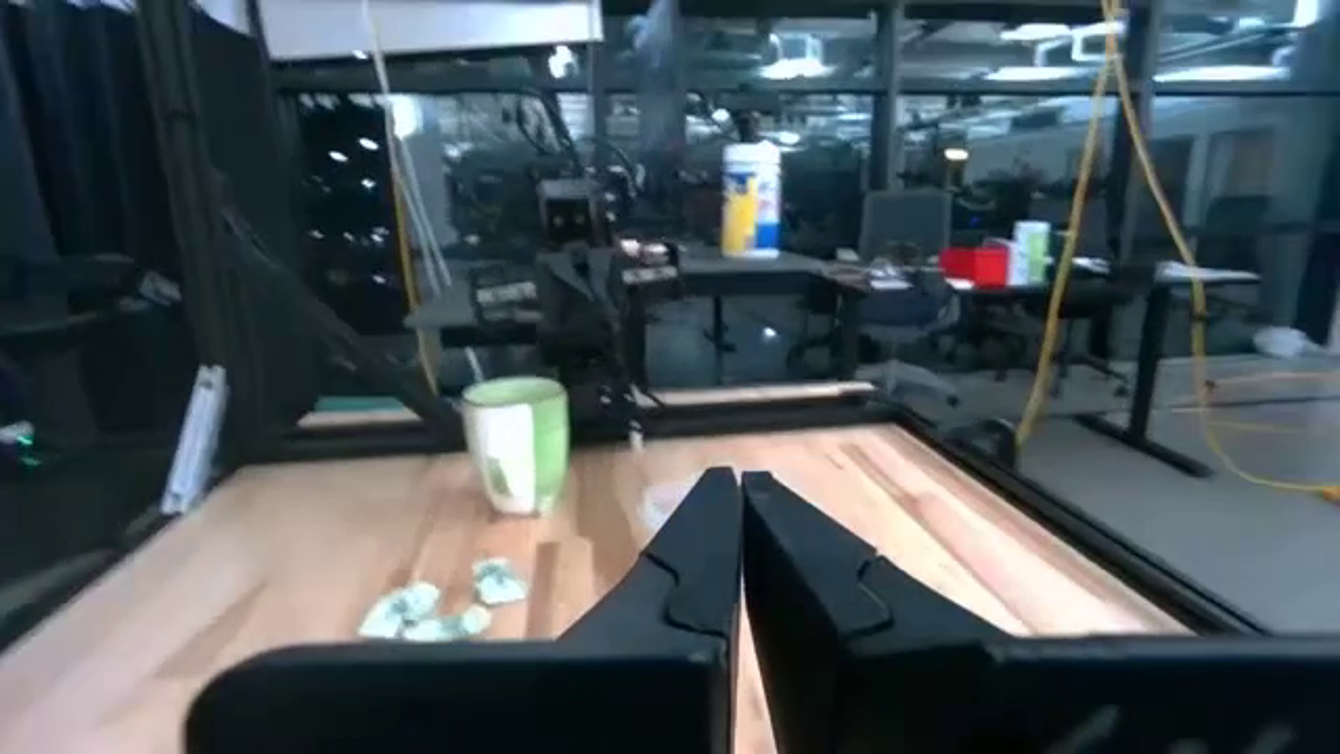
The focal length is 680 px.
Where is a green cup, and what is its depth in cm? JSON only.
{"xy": [516, 445], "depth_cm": 55.7}
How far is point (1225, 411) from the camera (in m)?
3.328
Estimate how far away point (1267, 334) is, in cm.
396.0
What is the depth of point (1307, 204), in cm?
380.4
